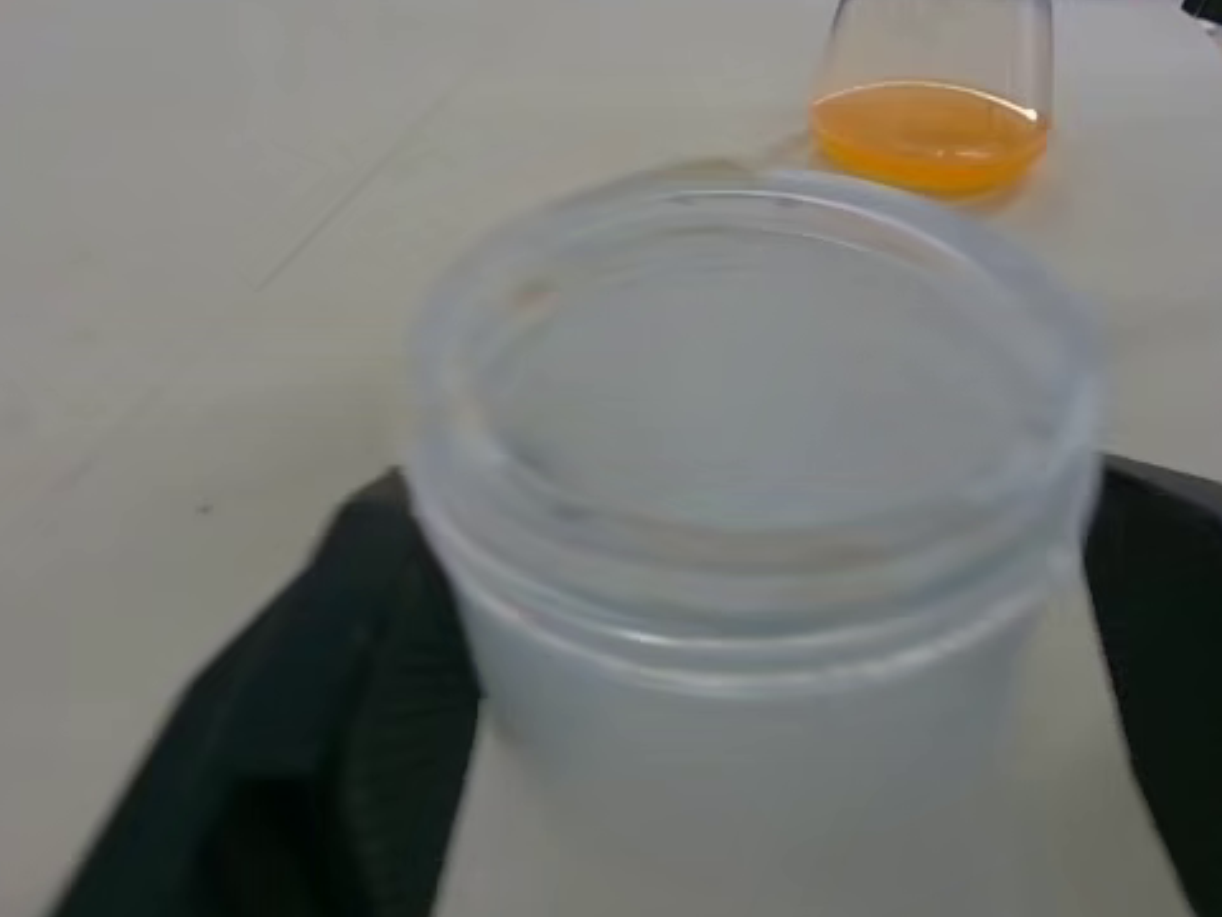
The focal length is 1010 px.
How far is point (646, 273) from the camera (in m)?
0.10
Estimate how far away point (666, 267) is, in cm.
9.9
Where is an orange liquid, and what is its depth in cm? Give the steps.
Position in the image: (956, 148)
Opposite edges: (812, 117), (1038, 155)
Size in the image = √((1038 − 812)² + (155 − 117)²) = 229 px
Physical size ≈ 8.4 cm
Distance from the camera = focal length × physical size ÷ size in the image = 1010 × 8.4 ÷ 229 = 37.0 cm
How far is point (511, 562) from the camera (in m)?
0.07
